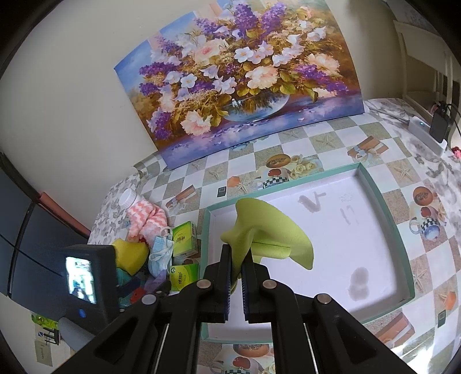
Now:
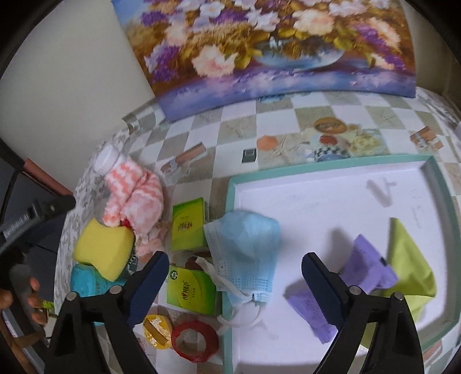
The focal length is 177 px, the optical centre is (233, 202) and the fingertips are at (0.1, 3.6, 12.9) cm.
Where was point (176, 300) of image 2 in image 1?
[175, 286]
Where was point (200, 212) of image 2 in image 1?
[189, 230]
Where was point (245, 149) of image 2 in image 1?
[219, 187]
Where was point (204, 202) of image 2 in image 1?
[191, 224]
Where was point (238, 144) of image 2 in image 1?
[215, 184]
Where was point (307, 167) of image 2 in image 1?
[255, 193]
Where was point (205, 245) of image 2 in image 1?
[192, 249]
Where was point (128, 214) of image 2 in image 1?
[145, 234]
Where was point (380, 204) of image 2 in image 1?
[310, 211]
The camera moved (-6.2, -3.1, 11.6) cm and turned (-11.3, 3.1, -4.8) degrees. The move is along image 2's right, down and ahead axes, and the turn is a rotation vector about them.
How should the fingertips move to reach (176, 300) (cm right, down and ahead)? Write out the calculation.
In image 1: (175, 286)
Lens distortion: large, but it has little effect on this depth
Without the rotation = (175, 286) rotated by (11.3, -3.1, 4.8) degrees = (163, 242)
Disparity in y = 242 - 300 = -58 px
Pixels from centre = 242 - 202 = 40 px
Depth = (focal length * move down - pixels from centre * move ahead) / disparity = (177 * (-3.1) - 40 * 11.6) / (-58) = (-548.7 - 464) / (-58) = -1012.7 / (-58) = 17.5 cm
Right of the camera ≈ -6.6 cm
Down from the camera ≈ 11.3 cm
Offset = (right, down, depth) - fingertips = (-6.6, 11.3, 17.5) - (0.1, 3.6, 12.9) = (-6.7, 7.7, 4.6) cm
Between the fingers? no
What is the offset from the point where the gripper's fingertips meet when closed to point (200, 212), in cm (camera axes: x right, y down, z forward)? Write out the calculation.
In image 1: (189, 230)
Lens distortion: too large to triangulate
Estimated depth ≈ 20.7 cm
Right of the camera = (x - centre x) * depth / focal length = (200 - 233) * 20.7 / 177 = -3.9 cm
Down from the camera = (y - centre y) * depth / focal length = (212 - 202) * 20.7 / 177 = 1.2 cm
Offset = (right, down, depth) - fingertips = (-3.9, 1.2, 20.7) - (0.1, 3.6, 12.9) = (-4.0, -2.4, 7.8) cm
Between the fingers? no
